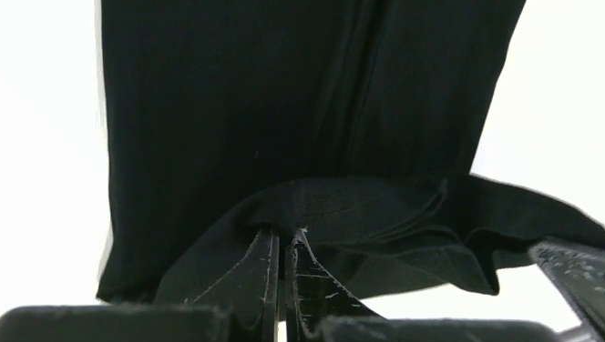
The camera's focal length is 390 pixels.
- How far is point (46, 313) from where the picture was taken in cm?
- About 3.2 cm.
- What's the length of the vector from point (394, 266) to point (107, 73) in cm?
- About 22.6 cm.
- How much distance separates the camera from the black t-shirt @ (271, 87) in cm?
- About 21.2 cm.
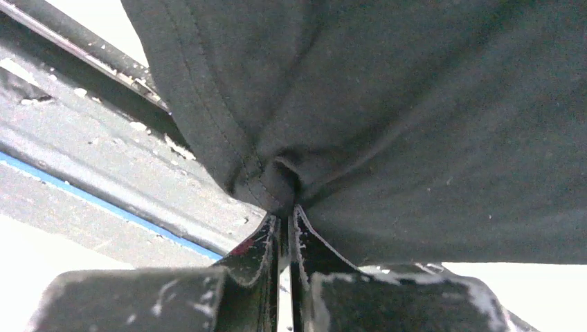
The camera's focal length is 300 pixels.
- How far is point (553, 202) from where the picture was taken in cm?
- About 13.1 cm.
- What's the length of the vector from the metal rail @ (90, 131) to point (426, 289) in cm?
- About 14.1 cm.
- How much distance separates the camera from the metal rail @ (90, 131) in cm?
- About 12.7 cm.
